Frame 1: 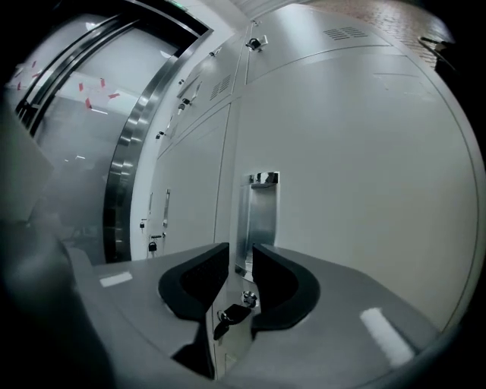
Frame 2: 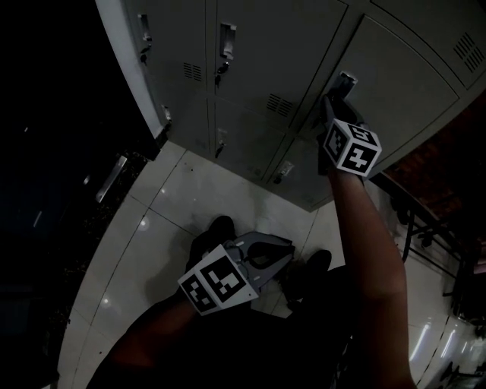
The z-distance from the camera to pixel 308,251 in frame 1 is 2.9 inches.
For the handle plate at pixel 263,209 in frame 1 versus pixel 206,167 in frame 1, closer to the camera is the handle plate at pixel 263,209 in frame 1.
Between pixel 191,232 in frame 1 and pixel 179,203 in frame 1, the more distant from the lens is pixel 179,203 in frame 1.
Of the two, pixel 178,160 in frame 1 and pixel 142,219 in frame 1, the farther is pixel 142,219 in frame 1.
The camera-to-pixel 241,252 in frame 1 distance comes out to 4.4 inches.
